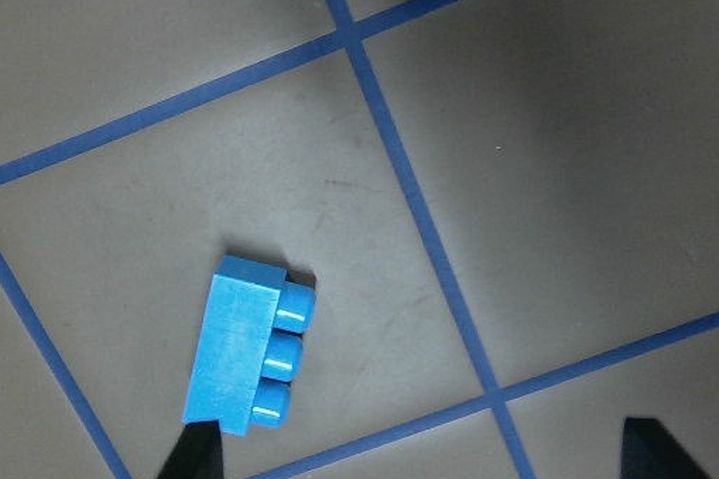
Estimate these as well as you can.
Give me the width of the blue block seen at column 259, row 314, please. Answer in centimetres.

About 5.6 centimetres.

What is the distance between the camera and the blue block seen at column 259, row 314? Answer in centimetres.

35.3 centimetres or so.

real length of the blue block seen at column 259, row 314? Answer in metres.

Roughly 0.099 metres at its longest.

